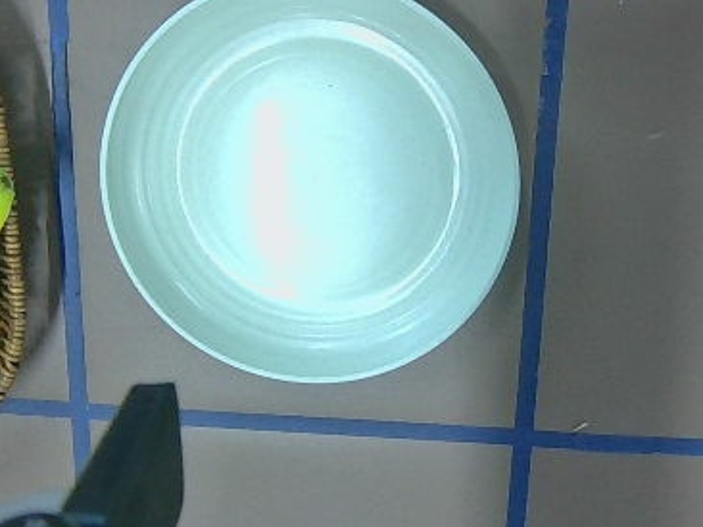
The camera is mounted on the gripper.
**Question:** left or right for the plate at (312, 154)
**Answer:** Left

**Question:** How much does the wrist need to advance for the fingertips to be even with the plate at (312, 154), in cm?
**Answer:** About 27.9 cm

